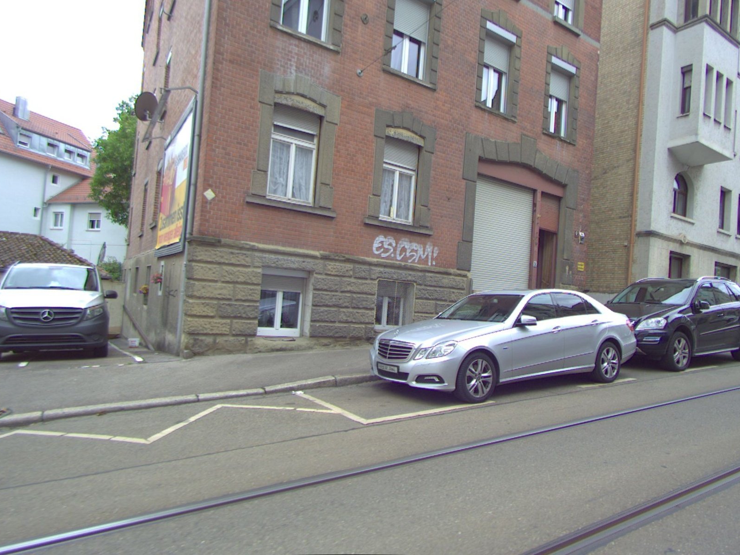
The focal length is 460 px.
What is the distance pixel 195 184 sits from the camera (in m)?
8.27

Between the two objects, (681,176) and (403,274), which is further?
(681,176)

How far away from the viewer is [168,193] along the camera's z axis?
10164 millimetres

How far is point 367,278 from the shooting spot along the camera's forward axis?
982 centimetres

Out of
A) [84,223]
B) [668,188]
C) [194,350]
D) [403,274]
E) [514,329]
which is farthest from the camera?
[84,223]

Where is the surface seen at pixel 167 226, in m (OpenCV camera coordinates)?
(-4.49, -1.09, 9.92)

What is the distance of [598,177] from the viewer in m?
17.8

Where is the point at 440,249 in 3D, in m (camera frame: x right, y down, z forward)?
(1.68, -0.65, 11.05)

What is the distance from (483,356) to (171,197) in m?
7.38

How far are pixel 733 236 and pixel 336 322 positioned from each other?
63.9 feet

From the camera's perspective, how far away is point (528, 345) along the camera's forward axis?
6.46m

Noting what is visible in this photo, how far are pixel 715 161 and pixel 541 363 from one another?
1768 centimetres

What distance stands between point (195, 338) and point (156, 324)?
133 inches

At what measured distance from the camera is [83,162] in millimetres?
37988

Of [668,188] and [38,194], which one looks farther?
[38,194]

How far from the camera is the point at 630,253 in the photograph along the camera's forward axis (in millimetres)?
16559

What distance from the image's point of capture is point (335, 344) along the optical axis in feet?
30.6

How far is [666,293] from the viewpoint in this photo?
38.0 feet

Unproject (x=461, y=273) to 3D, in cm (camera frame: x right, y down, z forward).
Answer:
(227, -10, 1142)

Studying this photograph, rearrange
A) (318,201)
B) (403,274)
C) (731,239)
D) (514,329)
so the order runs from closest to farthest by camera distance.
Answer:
(514,329) < (318,201) < (403,274) < (731,239)

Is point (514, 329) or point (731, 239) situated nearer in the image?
point (514, 329)

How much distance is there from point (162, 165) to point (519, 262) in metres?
9.94

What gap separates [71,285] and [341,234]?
5.22 meters
